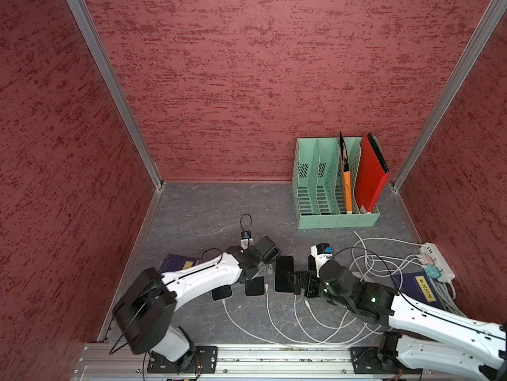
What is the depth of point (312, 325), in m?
0.824
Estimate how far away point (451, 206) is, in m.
0.919
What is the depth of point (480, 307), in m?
0.795
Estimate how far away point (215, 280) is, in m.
0.538
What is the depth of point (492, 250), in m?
0.754
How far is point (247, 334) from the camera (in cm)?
80.4
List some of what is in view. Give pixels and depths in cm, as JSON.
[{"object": "white charging cable loose end", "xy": [320, 322], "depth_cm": 82.0}, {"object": "orange black book", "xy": [346, 186], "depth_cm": 89.3}, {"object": "white charging cable", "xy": [237, 325], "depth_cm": 81.8}, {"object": "white power strip", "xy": [447, 274], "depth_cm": 90.0}, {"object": "red folder", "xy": [374, 176], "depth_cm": 86.1}, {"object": "green plastic file organizer", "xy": [319, 201], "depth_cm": 115.5}]
